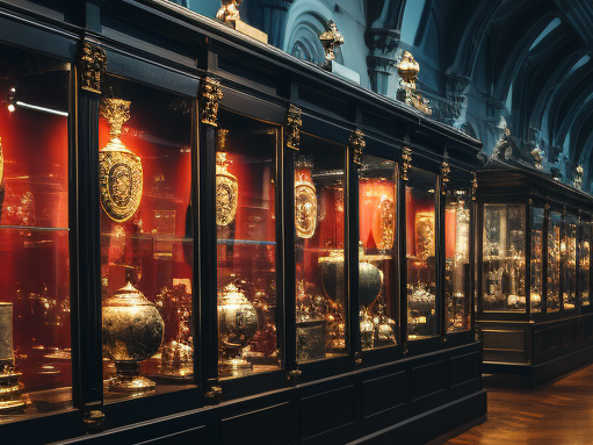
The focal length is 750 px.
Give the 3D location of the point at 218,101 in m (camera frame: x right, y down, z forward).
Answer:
(-0.38, -0.61, 4.09)

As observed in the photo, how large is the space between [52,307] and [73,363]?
1.06ft

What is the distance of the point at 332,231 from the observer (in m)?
5.17

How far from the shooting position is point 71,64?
3.42 meters

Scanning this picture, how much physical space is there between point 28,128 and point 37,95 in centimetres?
15

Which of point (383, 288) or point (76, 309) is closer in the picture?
point (76, 309)

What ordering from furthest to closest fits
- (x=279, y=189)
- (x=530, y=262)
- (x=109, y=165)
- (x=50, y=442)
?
(x=530, y=262), (x=279, y=189), (x=109, y=165), (x=50, y=442)

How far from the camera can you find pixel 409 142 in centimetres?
605

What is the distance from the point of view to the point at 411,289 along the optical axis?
6279 millimetres

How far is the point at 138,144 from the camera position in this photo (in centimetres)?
399

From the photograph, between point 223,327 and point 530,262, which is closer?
point 223,327

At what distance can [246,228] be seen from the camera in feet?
14.8

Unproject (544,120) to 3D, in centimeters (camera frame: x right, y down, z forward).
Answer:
(569, -229, 1681)

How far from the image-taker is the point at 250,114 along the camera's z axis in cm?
435

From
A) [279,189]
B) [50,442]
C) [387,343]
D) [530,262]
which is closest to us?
[50,442]

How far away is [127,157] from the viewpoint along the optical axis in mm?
3852

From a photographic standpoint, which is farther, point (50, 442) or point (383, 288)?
point (383, 288)

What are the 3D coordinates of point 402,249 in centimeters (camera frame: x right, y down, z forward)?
(87, 22, 597)

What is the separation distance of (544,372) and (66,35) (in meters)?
7.73

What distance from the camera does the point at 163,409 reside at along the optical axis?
372 cm

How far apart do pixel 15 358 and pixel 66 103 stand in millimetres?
1131

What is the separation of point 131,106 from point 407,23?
7.13 m

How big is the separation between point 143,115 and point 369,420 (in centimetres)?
270
